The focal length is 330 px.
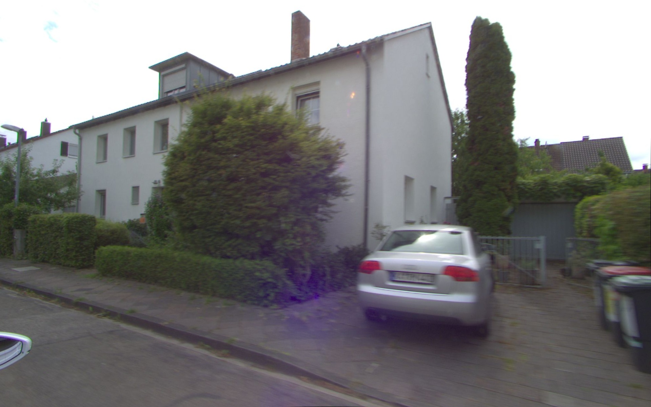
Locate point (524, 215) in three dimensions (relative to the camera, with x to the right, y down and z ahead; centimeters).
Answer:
(804, 21, 1350)

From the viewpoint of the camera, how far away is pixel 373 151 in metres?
9.09

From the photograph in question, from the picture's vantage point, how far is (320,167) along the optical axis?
6727 millimetres

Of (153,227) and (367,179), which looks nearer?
(367,179)

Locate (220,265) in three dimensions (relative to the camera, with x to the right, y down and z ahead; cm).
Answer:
(-195, 99, 615)

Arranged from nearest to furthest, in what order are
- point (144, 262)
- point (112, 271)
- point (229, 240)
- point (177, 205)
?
point (229, 240), point (177, 205), point (144, 262), point (112, 271)

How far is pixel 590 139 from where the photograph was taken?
1483 inches

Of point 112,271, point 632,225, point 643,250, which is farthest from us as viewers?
point 112,271

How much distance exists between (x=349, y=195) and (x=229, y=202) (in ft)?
13.1

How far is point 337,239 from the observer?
31.4 feet

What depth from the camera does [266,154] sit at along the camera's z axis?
265 inches

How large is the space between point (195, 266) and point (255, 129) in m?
2.83

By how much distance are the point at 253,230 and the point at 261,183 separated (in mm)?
854

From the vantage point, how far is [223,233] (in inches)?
260

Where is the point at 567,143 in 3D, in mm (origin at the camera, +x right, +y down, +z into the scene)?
(27635, -7226, 38047)

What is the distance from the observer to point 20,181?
12.3 m

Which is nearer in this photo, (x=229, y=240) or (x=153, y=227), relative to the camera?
(x=229, y=240)

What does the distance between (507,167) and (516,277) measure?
3858 millimetres

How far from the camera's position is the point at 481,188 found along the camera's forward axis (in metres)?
11.5

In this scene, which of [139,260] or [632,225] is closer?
[632,225]

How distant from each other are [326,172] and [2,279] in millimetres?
8319

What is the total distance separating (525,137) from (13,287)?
29115 mm

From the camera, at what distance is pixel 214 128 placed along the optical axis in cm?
682
